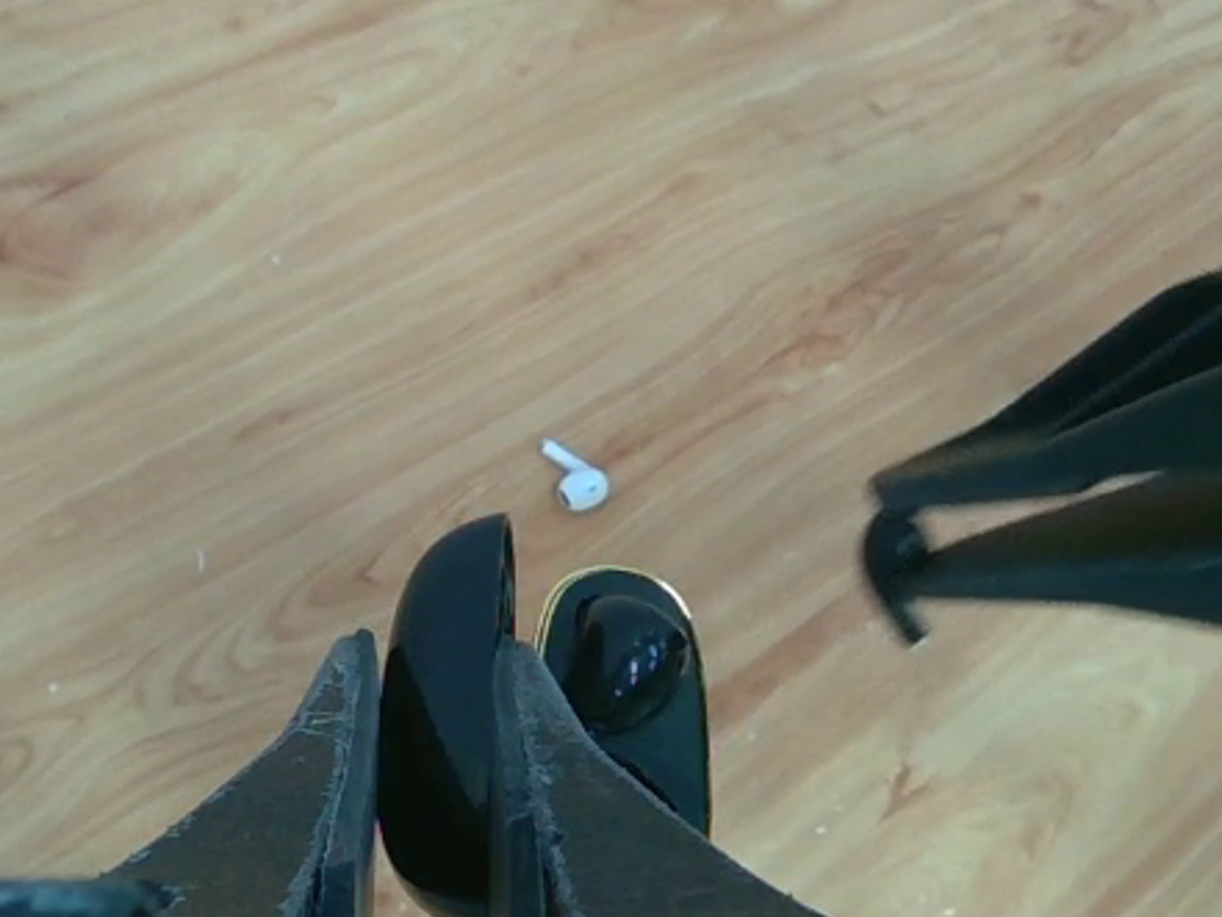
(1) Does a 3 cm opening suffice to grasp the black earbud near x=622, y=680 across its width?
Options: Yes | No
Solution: Yes
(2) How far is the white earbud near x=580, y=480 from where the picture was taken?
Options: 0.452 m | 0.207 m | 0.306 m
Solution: 0.452 m
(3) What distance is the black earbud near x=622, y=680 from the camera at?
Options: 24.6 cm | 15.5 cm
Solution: 15.5 cm
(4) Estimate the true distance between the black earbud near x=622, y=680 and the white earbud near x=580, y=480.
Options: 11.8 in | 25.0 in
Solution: 11.8 in
